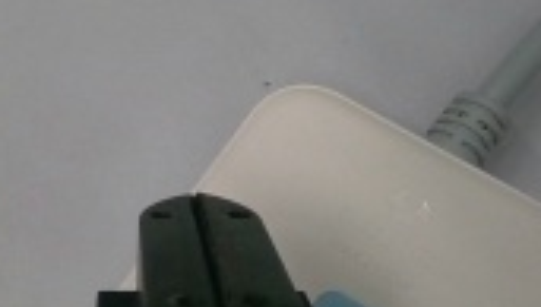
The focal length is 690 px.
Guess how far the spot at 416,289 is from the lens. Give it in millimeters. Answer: 126
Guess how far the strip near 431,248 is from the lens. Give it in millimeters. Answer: 128
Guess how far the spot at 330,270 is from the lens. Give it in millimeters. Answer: 127
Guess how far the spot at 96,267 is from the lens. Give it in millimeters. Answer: 158
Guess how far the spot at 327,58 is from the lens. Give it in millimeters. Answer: 175
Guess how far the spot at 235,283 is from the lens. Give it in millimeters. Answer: 77
